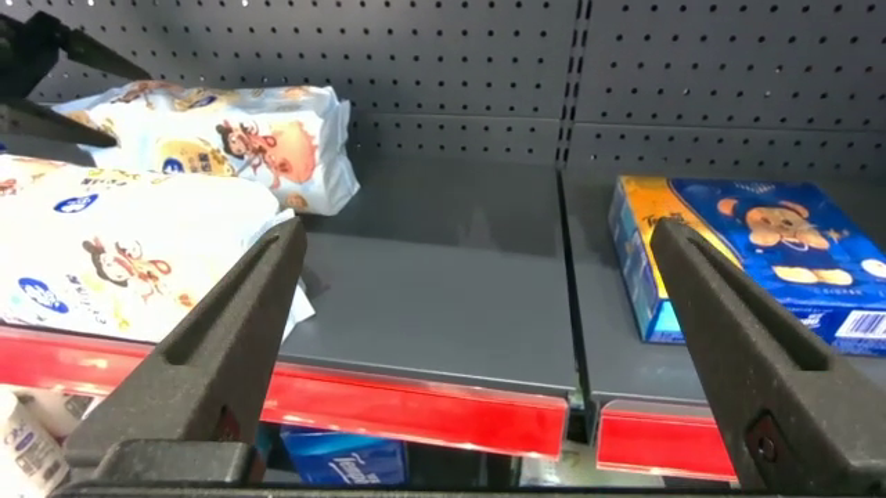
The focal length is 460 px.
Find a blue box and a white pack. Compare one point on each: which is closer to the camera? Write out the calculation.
Blue box: at (339, 458), depth ≈ 58.6 cm
White pack: at (125, 241), depth ≈ 25.2 cm
Compare the depths: 25.2 < 58.6
Answer: white pack
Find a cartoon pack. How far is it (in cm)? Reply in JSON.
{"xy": [773, 223], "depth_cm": 34.2}
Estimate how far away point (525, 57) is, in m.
0.451
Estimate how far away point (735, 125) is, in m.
0.466
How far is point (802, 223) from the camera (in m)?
0.343
